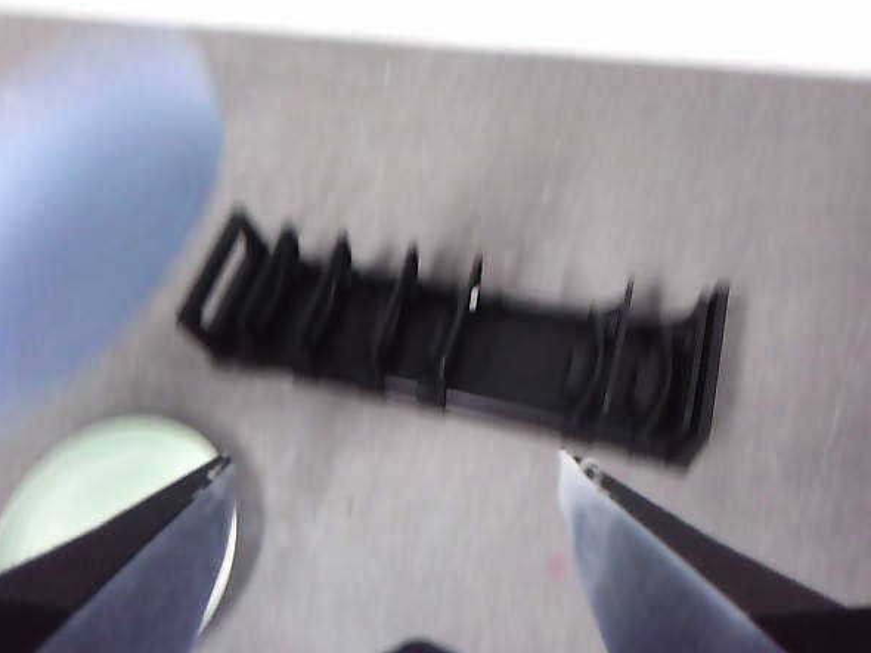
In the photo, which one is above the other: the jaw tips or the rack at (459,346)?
the rack at (459,346)
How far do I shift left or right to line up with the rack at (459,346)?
0.041 m right
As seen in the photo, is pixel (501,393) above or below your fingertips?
above
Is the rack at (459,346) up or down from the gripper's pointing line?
down
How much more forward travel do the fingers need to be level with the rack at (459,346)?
0.415 m
